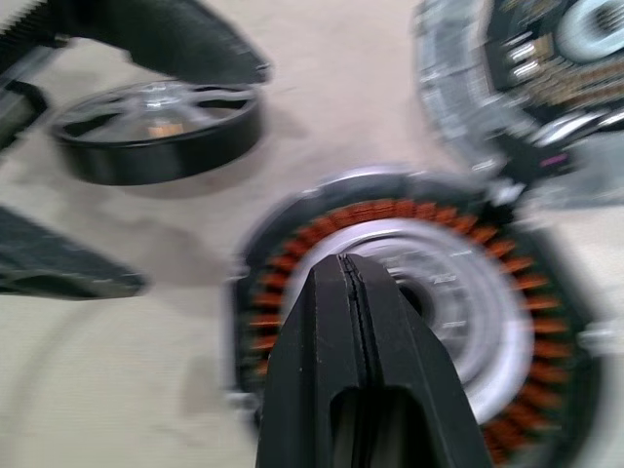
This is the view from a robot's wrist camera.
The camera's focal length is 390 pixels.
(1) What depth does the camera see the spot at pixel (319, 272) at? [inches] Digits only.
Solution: 3.2
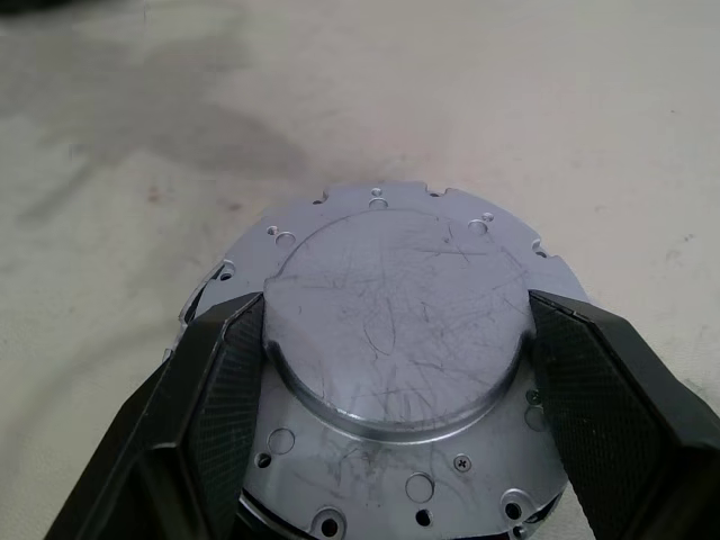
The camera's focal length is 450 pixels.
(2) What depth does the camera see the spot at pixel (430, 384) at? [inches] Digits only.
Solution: 3.4
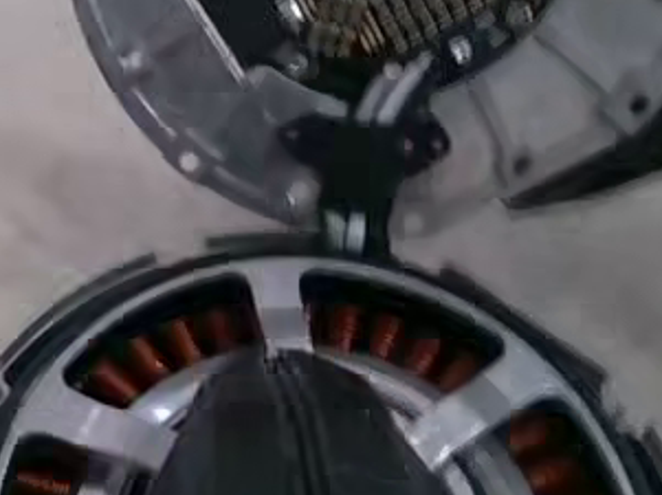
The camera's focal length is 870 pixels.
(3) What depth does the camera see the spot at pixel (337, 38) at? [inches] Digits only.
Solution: 4.6
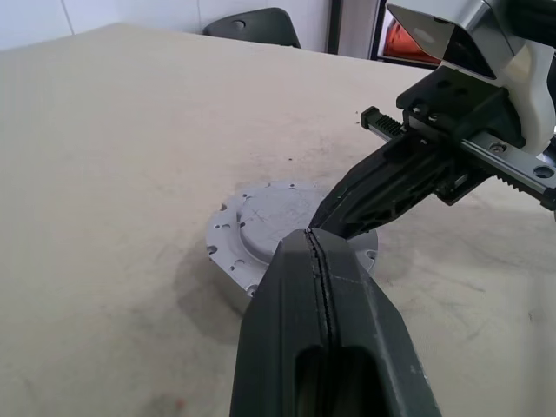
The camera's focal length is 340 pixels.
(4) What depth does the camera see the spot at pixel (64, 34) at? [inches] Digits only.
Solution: 24.5
